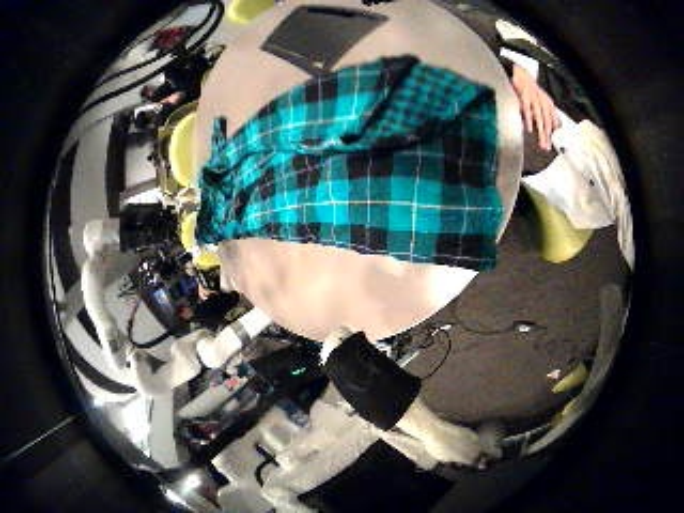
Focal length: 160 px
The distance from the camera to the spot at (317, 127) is 14 centimetres.
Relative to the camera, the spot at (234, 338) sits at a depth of 48 centimetres.
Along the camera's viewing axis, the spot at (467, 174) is 10 centimetres out.
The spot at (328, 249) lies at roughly 23 centimetres from the camera.
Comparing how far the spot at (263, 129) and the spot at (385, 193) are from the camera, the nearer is the spot at (385, 193).
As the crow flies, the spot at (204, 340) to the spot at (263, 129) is 66 centimetres.
